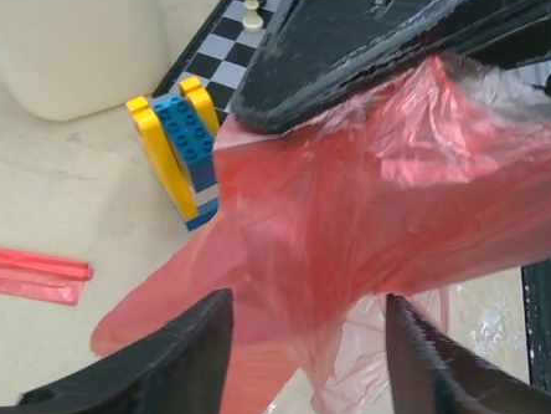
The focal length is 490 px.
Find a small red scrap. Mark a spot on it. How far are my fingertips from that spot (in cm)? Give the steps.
Where the fingertips would meet: pixel (307, 305), depth ≈ 14.8 cm
Small red scrap: pixel (8, 271), depth ≈ 47.9 cm
Forward = object depth − fingertip depth = 47.9 − 14.8 = 33.1 cm
Right of the fingertips ≈ -31.8 cm
Down from the fingertips ≈ 2.2 cm
Total distance = √(forward² + right² + down²) = √(33.1² + (-31.8)² + 2.2²) = 46.0 cm
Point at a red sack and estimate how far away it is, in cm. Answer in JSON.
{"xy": [446, 177], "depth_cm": 9.5}
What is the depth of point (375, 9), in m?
0.101
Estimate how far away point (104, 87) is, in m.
0.540
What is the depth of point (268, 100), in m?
0.102
